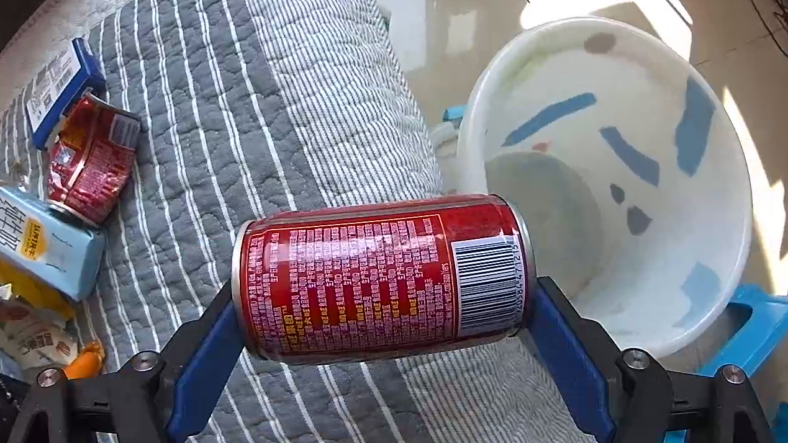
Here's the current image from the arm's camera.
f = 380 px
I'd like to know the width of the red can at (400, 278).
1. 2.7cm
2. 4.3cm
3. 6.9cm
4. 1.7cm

2

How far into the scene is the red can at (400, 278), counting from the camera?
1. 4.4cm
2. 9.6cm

2

